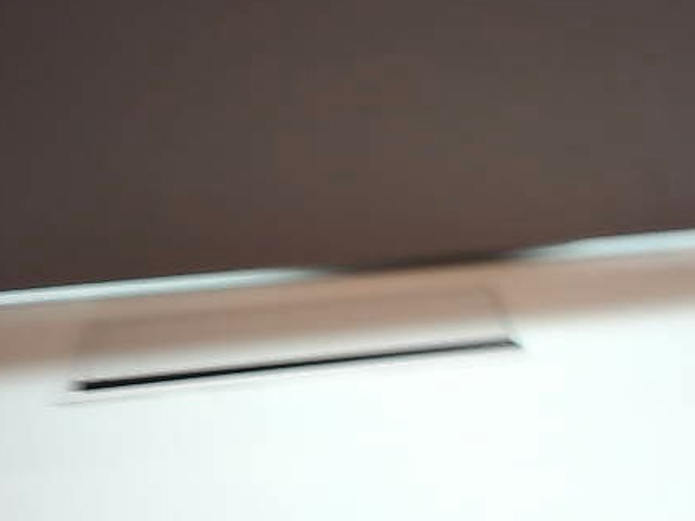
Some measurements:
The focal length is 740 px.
Query: Is pixel (467, 435) less than 100cm from the camera? Reply YES or NO.
Result: YES
Query: What's the distance between pixel (467, 435) and pixel (158, 87)? Roughly is fine. Tell me briefly.
Result: Roughly 37cm.
Query: What depth would a depth sensor at the camera report for pixel (96, 269)? Roughly is fine. Tell me briefly.
Result: Somewhere near 70cm.
Query: Please tell me the depth of pixel (362, 271) as seen from the camera. Roughly is fine. Answer in a sentence.
Result: Pixel (362, 271) sits about 77cm away.
Query: Quick one: depth of pixel (158, 87)? Roughly is fine. Tell me briefly.
Result: Estimated at 60cm.
Query: Tell me how far it is between pixel (362, 271) and pixel (96, 269). Roughly is fine. Tell me briefly.
Result: Around 26cm, point to point.
Query: Work out how far pixel (332, 432) is from the camera's viewpoint. Roughly is fine. Answer in a sentence.
Result: The camera is 57cm from pixel (332, 432).
